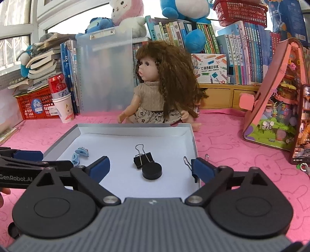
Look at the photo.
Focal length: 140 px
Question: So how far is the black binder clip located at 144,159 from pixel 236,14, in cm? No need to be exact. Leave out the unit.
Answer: 54

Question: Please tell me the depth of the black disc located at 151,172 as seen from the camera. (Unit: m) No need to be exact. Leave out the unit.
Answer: 0.22

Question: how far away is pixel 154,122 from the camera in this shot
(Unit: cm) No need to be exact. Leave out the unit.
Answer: 40

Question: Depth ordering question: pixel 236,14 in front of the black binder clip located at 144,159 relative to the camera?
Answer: nope

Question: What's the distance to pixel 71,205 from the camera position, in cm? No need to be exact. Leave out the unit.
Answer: 5

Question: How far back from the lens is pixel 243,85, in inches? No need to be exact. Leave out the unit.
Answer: 17

